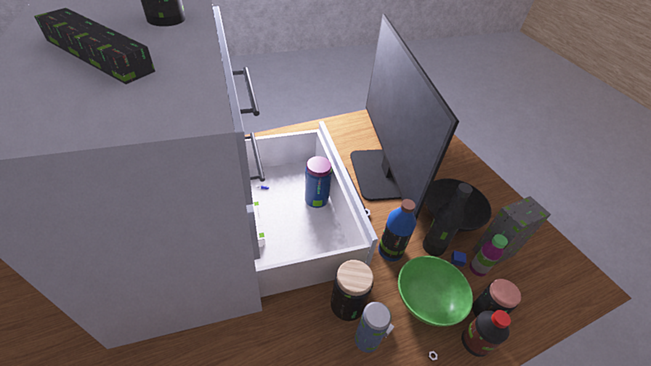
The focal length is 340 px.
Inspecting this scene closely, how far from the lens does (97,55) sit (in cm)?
44.2

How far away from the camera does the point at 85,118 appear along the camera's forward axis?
0.393 metres

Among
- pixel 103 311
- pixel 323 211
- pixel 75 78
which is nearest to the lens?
pixel 75 78

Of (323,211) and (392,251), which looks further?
(323,211)

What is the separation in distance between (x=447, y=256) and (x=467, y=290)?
0.413 feet

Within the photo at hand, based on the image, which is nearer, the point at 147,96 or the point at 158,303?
the point at 147,96

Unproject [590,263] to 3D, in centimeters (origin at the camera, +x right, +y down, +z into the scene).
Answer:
(70.5, 21.4, 90.4)

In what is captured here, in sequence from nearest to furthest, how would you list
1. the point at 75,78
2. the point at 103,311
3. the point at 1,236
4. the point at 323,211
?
the point at 1,236, the point at 75,78, the point at 103,311, the point at 323,211

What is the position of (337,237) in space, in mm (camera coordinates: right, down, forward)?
(31, 141, 883)

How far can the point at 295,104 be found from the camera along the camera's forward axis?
8.982ft

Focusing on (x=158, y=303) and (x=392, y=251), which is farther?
(x=392, y=251)

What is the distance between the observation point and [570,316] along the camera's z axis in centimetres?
79.6

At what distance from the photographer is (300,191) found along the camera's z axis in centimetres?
98.3

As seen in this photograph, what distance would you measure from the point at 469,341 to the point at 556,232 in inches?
19.06

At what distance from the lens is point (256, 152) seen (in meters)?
0.734

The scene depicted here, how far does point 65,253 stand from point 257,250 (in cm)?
28.0

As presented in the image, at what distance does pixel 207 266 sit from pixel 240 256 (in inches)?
2.26

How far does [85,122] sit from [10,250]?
0.199 meters

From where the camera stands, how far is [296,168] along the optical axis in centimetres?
104.9

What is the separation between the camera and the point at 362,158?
1113 millimetres

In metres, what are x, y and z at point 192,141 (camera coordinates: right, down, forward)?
(-0.151, -0.048, 0.387)

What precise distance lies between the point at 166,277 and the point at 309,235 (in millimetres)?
389

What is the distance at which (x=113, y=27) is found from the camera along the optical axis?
55.7cm
